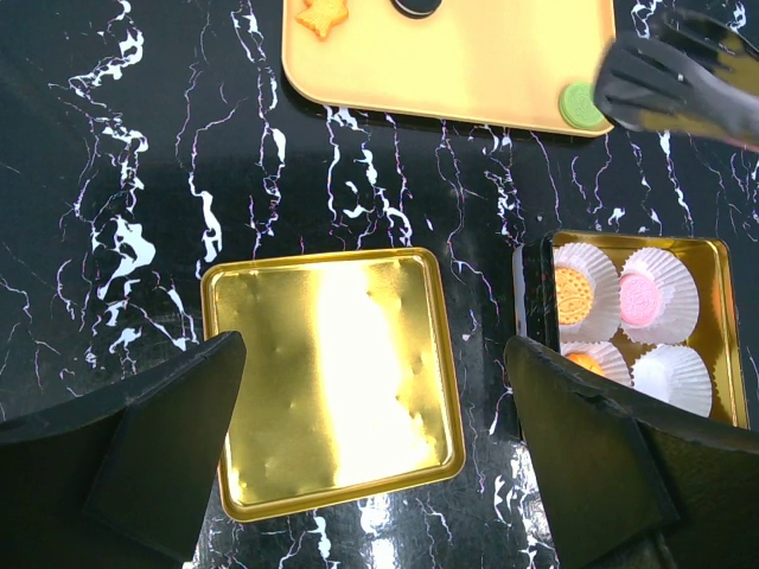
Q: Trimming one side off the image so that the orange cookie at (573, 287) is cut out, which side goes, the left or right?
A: right
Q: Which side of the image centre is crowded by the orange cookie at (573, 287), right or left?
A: right
